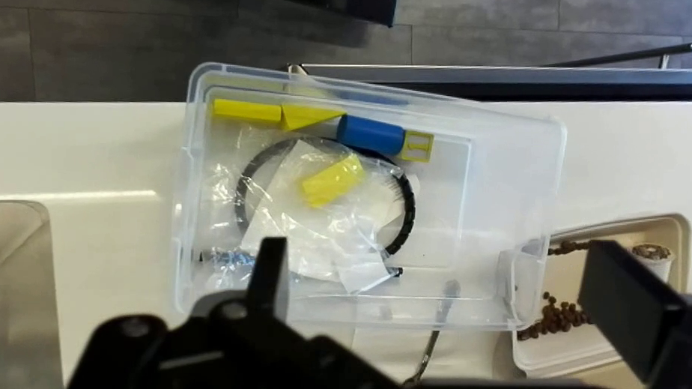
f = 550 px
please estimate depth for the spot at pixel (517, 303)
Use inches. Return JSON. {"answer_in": 24.1}
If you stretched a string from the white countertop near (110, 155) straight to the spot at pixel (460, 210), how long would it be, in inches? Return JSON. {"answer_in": 14.1}
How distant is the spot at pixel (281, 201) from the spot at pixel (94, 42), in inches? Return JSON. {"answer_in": 38.7}
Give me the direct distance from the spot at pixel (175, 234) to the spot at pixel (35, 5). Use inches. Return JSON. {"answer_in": 40.9}
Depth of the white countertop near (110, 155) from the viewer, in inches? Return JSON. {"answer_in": 19.6}
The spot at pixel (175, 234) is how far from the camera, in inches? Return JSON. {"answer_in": 19.4}
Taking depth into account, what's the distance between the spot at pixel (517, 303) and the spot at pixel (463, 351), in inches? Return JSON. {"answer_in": 3.2}
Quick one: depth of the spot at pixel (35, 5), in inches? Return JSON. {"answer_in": 48.8}
